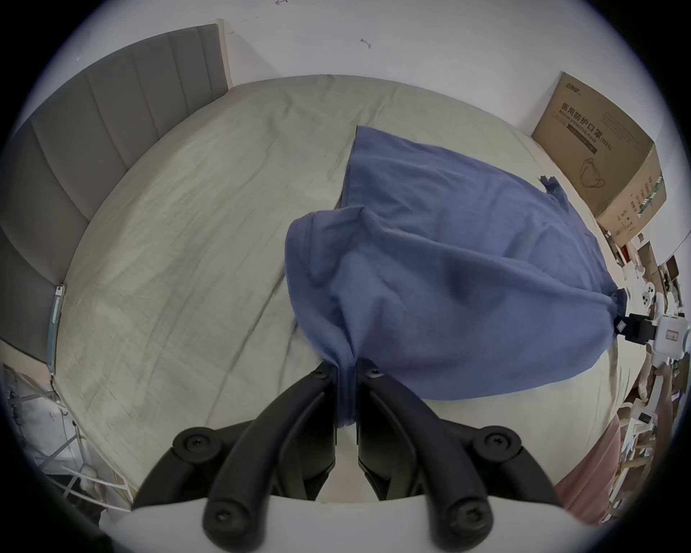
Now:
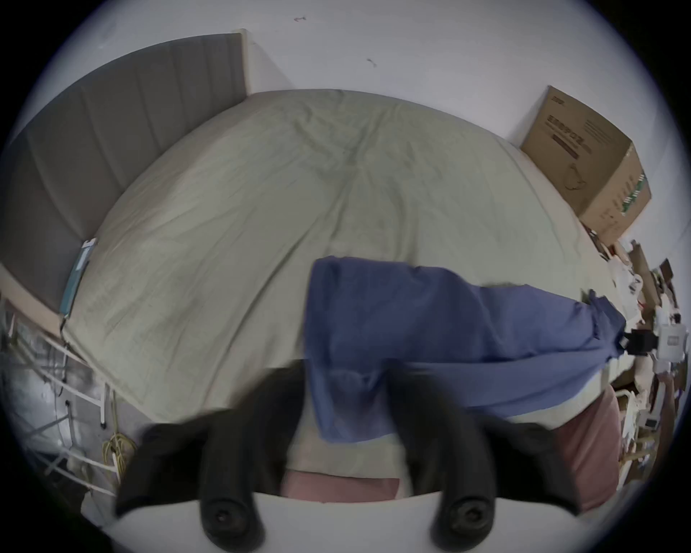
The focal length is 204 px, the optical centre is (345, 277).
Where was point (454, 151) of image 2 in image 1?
[470, 145]
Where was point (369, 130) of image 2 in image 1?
[363, 121]
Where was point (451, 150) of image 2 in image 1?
[465, 145]
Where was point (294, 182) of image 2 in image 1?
[252, 214]
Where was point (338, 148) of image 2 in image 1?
[319, 150]
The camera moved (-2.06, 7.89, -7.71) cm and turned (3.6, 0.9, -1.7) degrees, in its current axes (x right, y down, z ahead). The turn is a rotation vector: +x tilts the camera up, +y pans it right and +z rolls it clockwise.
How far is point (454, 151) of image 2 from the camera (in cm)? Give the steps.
Match in image 1: (470, 145)
Lens distortion: too large to triangulate
Depth by eye ~ 40.2 cm
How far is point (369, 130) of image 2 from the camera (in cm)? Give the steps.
Match in image 1: (363, 121)
Lens distortion: too large to triangulate
Depth by eye ~ 39.0 cm
